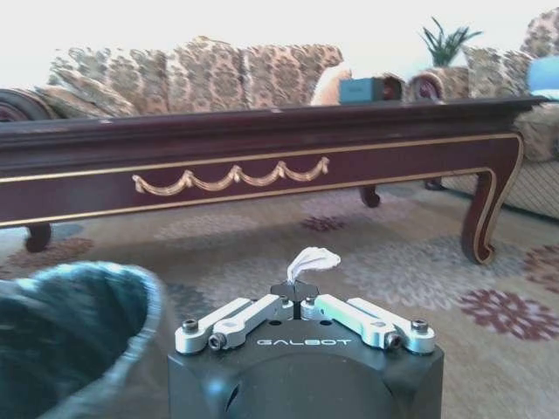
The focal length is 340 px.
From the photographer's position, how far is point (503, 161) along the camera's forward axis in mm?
978

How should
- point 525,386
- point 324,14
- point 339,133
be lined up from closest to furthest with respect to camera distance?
point 525,386
point 339,133
point 324,14

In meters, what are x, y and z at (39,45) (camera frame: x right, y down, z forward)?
(-1.615, -1.138, 2.321)

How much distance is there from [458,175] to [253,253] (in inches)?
28.11

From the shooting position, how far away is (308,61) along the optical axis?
2462 millimetres

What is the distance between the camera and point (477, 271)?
1.03 meters

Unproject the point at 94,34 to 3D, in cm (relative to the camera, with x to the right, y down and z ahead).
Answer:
(-127.1, -124.8, 238.1)

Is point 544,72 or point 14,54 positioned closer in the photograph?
point 544,72

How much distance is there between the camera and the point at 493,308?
852 mm

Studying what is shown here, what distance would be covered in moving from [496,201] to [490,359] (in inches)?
20.28

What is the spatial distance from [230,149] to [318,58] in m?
2.00

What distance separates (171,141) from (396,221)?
3.577 feet

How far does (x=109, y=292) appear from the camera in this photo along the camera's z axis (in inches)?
14.42

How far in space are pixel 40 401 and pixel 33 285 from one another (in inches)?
4.71

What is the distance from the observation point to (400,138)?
0.87 metres

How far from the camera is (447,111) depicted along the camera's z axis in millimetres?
864

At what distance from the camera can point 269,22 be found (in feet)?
8.62

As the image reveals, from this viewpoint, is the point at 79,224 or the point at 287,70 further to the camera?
the point at 287,70

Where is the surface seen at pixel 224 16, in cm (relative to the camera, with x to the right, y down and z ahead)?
(-38.6, -146.8, 254.5)

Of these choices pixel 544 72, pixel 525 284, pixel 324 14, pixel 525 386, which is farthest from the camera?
pixel 324 14

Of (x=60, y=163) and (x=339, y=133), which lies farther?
(x=339, y=133)

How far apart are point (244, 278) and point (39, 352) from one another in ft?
2.43

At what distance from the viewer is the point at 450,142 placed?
91.2cm
